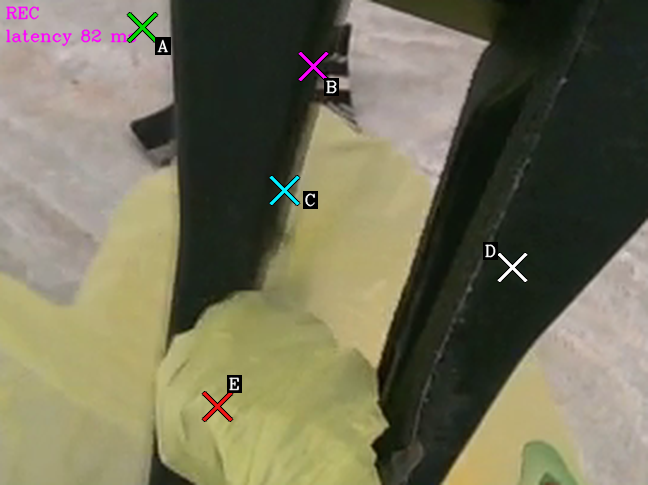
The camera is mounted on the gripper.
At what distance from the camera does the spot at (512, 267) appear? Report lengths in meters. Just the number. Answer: 0.091
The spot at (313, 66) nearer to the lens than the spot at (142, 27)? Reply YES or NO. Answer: YES
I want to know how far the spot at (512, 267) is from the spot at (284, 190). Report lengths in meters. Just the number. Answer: 0.023
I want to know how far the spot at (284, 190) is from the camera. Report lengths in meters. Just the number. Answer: 0.091
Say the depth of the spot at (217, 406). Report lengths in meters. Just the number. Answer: 0.089
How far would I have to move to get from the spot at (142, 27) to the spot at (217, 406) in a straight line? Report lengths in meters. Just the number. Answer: 0.597
